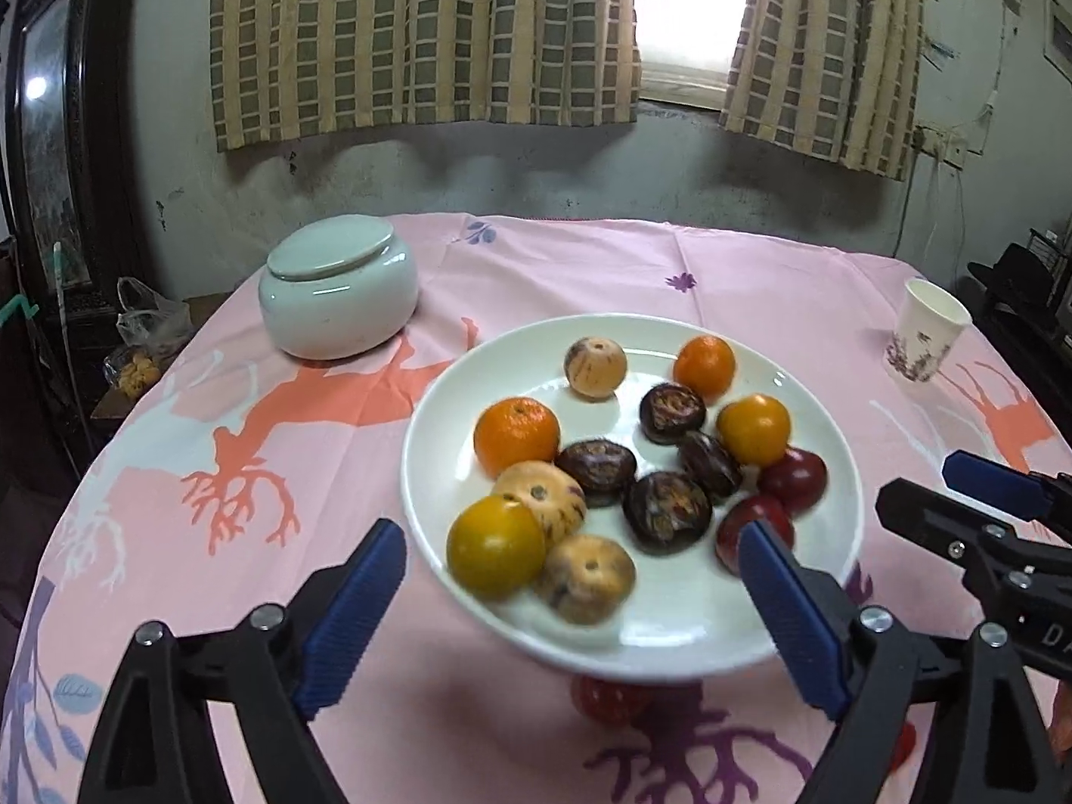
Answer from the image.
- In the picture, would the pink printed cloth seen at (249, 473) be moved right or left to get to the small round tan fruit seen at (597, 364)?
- Right
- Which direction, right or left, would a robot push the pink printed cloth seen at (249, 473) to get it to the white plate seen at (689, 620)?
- Right
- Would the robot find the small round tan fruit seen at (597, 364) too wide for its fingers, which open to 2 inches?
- Nope
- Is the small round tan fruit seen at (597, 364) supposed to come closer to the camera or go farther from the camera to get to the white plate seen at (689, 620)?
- Closer
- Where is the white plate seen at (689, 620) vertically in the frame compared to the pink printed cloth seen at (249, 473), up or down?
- Down
